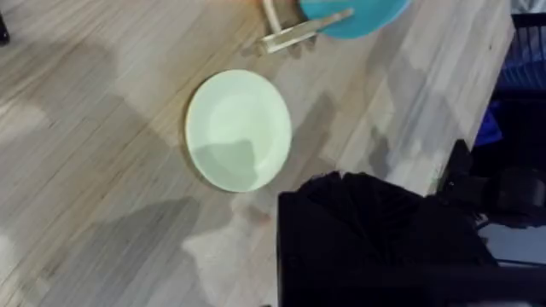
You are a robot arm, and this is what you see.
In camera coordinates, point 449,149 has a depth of 57 centimetres.
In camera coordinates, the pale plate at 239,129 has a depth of 30 centimetres.
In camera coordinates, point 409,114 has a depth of 48 centimetres.
